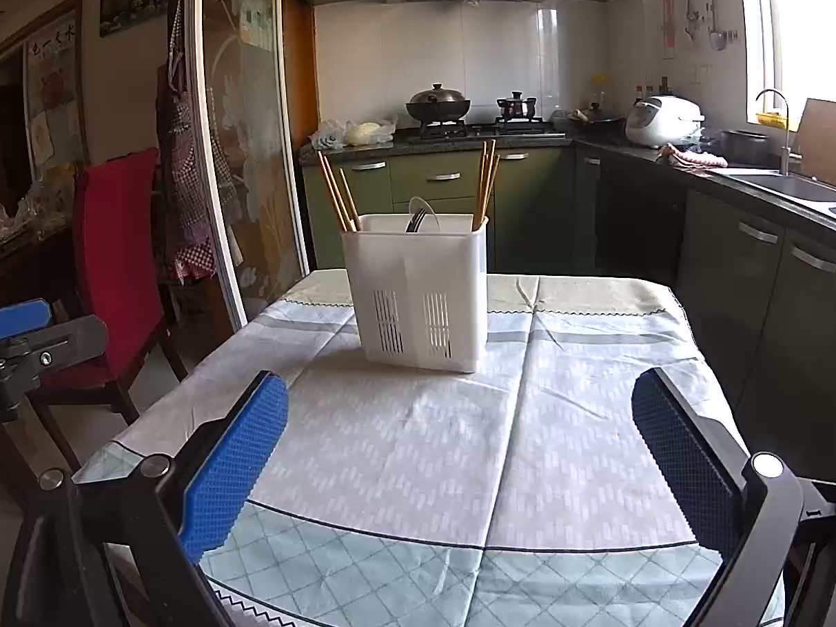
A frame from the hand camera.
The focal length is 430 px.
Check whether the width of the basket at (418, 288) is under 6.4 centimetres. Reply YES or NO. NO
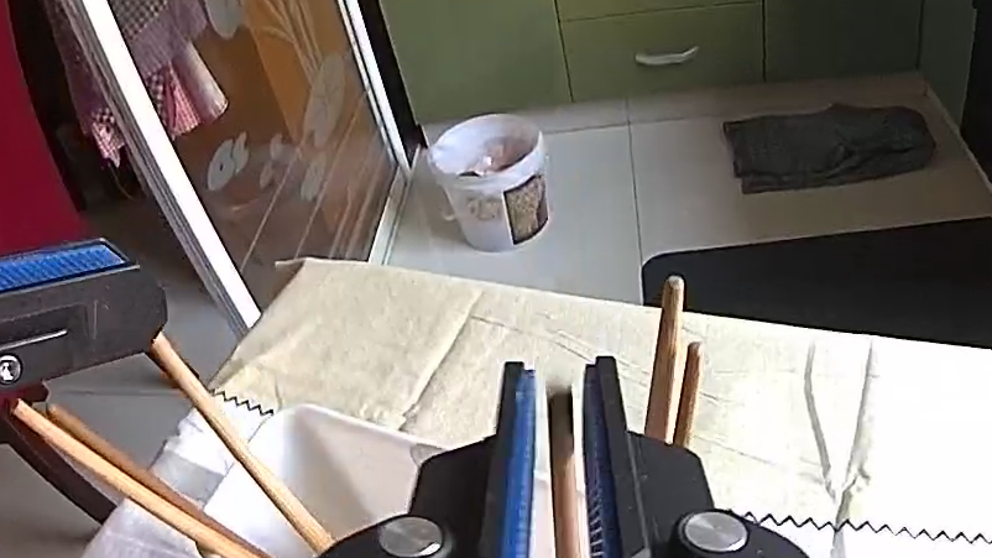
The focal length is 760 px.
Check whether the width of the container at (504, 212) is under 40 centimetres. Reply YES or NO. YES
